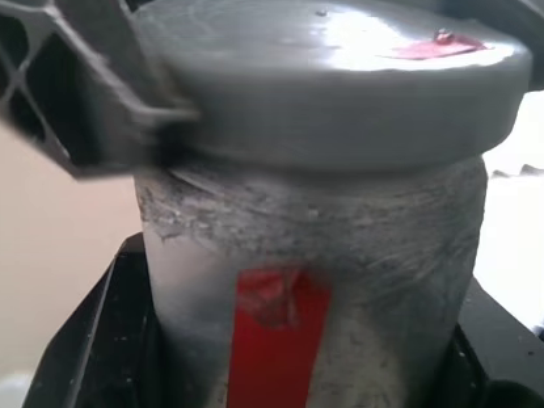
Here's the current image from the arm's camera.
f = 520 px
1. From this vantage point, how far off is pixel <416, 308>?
60 mm
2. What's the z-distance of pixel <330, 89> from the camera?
52 mm
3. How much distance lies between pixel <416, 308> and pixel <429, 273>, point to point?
4 mm
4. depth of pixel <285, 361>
57 mm
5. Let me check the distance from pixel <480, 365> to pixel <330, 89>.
37 mm
